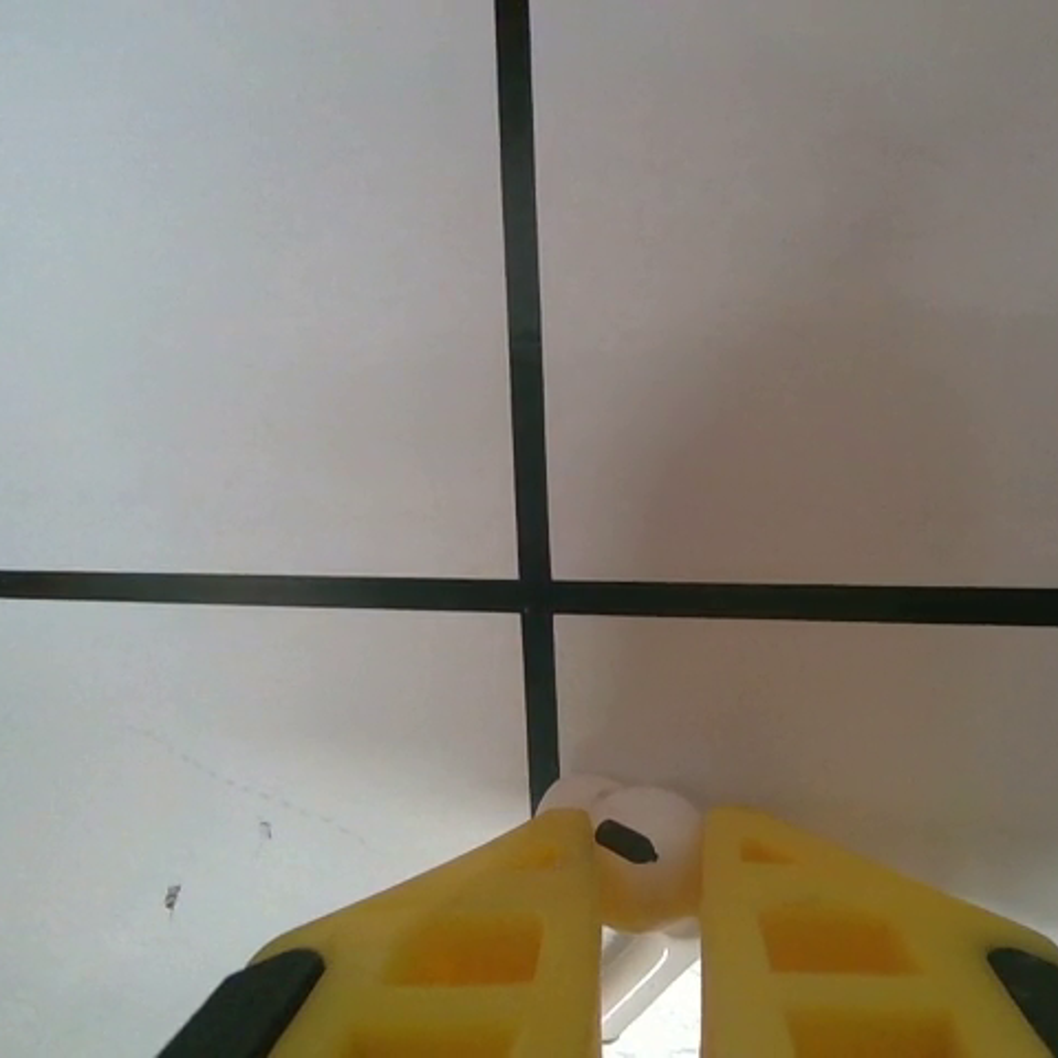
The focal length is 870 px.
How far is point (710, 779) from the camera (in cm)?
9.9
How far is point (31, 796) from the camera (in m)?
0.12
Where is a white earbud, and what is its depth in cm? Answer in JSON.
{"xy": [622, 843], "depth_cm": 9.0}
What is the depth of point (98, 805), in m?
0.12
